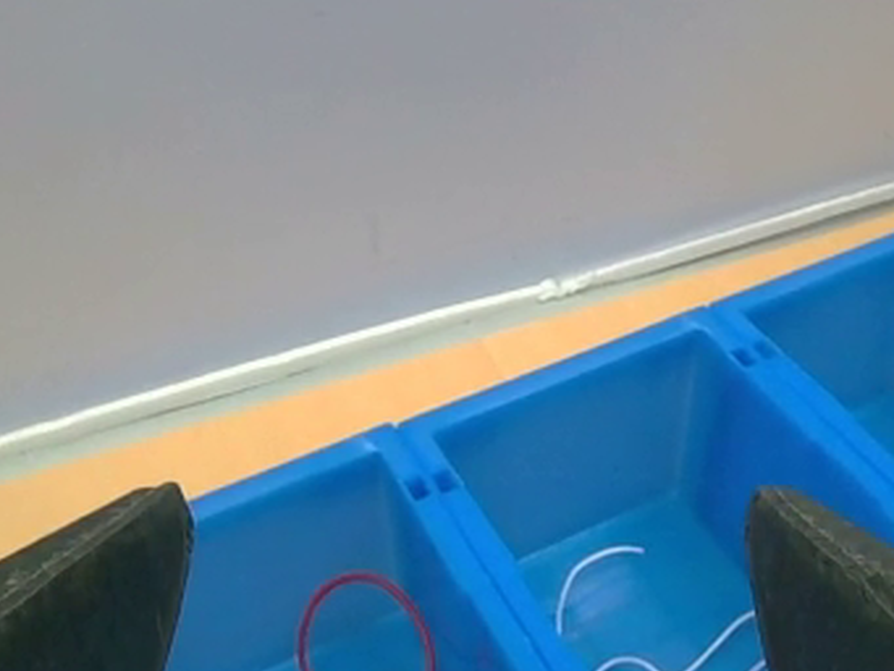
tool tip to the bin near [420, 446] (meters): 0.252
